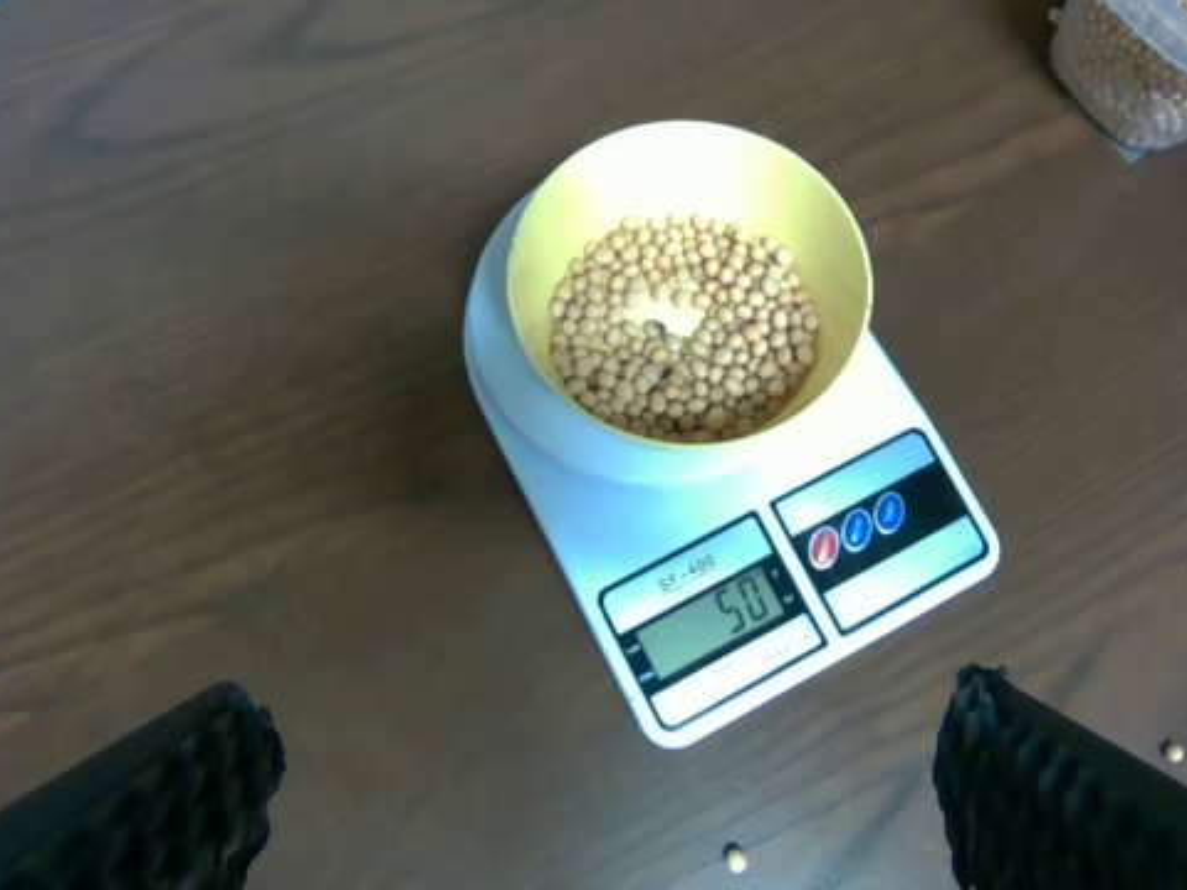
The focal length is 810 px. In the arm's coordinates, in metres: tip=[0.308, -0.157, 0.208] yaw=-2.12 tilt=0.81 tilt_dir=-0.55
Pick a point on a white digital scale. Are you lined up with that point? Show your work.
White digital scale: pixel (748, 567)
Going straight down, the gripper lands at: (603, 738)
Offset right in the picture ~ 0.053 m
Offset up in the picture ~ 0.059 m
Picture right, in the arm's axes = (cos(yaw), sin(yaw)) = (cos(-2.12), sin(-2.12)) = (-0.522, -0.853)
Picture up, in the arm's axes = (-sin(yaw), cos(yaw)) = (0.853, -0.522)
Move = offset right * picture right + offset up * picture up = 0.053 * (-0.522, -0.853) + 0.059 * (0.853, -0.522) = (0.023, -0.076) m
New position = tip + move = (0.308, -0.157) + (0.023, -0.076) = (0.331, -0.233) m
Distance to move = sqrt(0.023**2 + (-0.076)**2) = 0.079 m
Lined up (within 0.02 m)? 0.079 >= 0.02, so no
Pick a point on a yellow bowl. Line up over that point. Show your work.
Yellow bowl: pixel (666, 169)
Going straight down, the gripper lands at: (603, 738)
Offset right in the picture ~ 0.021 m
Offset up in the picture ~ 0.196 m
Picture right, in the arm's axes = (cos(yaw), sin(yaw)) = (cos(-2.12), sin(-2.12)) = (-0.522, -0.853)
Picture up, in the arm's axes = (-sin(yaw), cos(yaw)) = (0.853, -0.522)
Move = offset right * picture right + offset up * picture up = 0.021 * (-0.522, -0.853) + 0.196 * (0.853, -0.522) = (0.156, -0.120) m
New position = tip + move = (0.308, -0.157) + (0.156, -0.120) = (0.464, -0.277) m
Distance to move = sqrt(0.156**2 + (-0.120)**2) = 0.197 m
Lined up before moving (within 0.02 m)? 0.197 >= 0.02, so no
